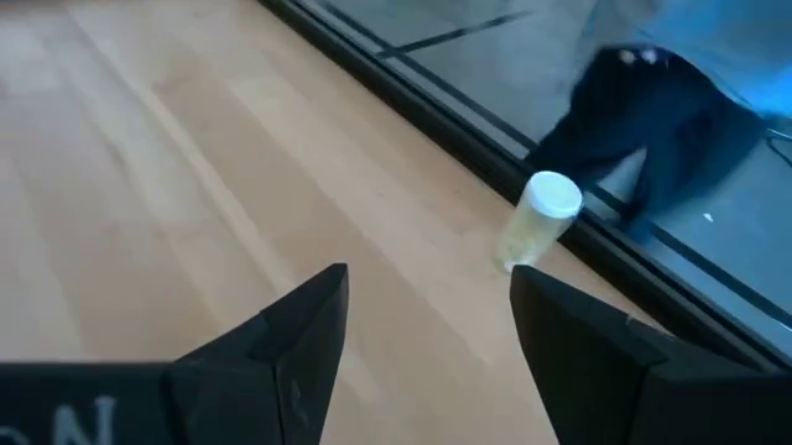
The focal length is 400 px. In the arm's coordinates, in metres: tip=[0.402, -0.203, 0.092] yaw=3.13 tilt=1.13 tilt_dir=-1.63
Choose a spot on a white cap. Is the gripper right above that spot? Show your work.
White cap: pixel (553, 192)
Spot straight below the gripper: (393, 411)
Error right in the picture ≈ 0.073 m
Error up in the picture ≈ 0.086 m
Picture right, in the arm's axes = (cos(yaw), sin(yaw)) = (cos(3.13), sin(3.13)) = (-1.000, 0.012)
Picture up, in the arm's axes = (-sin(yaw), cos(yaw)) = (-0.012, -1.000)
Move = error right * picture right + error up * picture up = 0.073 * (-1.000, 0.012) + 0.086 * (-0.012, -1.000) = (-0.074, -0.085) m
Goal = tip + move = (0.402, -0.203) + (-0.074, -0.085) = (0.328, -0.288) m
Length of the move = sqrt((-0.074)^2 + (-0.085)^2) = 0.113 m
Lined up (within 0.02 m)? 0.113 >= 0.02, so no
